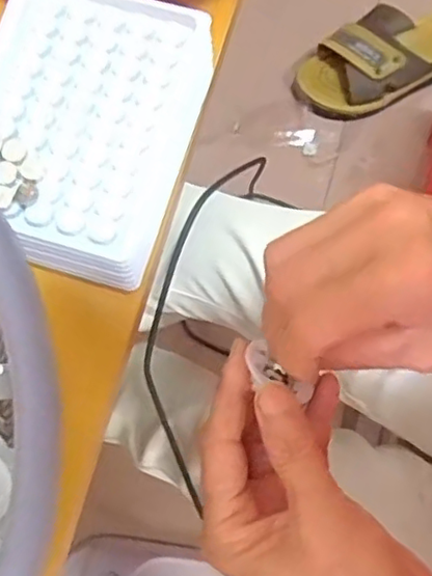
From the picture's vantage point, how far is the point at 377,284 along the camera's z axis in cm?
21.0

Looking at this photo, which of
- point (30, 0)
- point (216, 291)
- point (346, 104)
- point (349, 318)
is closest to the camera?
point (349, 318)

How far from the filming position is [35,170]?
302mm

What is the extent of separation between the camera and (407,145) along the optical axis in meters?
0.886

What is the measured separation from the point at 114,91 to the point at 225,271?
196 mm

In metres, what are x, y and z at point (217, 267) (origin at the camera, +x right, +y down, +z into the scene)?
(0.001, -0.015, 0.486)

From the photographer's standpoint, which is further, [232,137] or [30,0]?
[232,137]

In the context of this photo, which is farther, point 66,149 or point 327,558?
point 66,149

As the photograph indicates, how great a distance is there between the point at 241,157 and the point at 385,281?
2.307 ft

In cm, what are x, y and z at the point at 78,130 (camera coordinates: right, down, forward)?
(-6.5, -7.4, 31.0)

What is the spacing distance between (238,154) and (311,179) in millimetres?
105

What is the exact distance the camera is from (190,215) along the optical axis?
1.681 feet

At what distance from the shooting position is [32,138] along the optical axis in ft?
1.008

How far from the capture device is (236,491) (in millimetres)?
242

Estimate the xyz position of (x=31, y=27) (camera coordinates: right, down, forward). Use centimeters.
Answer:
(-9.1, -12.8, 32.7)

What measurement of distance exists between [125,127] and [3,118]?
5.8 cm

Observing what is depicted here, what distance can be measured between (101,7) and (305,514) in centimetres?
25.7

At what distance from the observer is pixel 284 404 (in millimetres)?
244

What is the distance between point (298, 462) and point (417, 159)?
73.0 centimetres

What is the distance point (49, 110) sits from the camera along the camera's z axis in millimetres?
313

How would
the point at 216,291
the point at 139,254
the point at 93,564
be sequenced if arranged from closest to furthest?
the point at 139,254, the point at 216,291, the point at 93,564

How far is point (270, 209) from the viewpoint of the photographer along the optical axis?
0.505 meters
